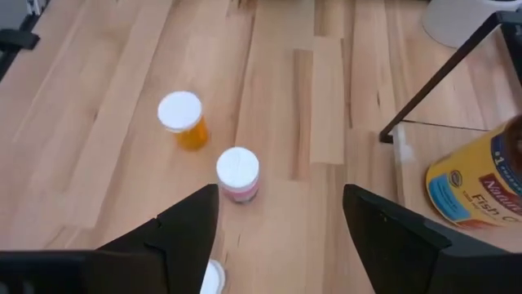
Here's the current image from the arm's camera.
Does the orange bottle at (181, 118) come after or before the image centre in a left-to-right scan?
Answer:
Before
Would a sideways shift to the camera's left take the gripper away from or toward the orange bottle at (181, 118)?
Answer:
Toward
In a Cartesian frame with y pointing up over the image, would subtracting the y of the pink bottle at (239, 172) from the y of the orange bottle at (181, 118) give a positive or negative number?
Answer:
Positive
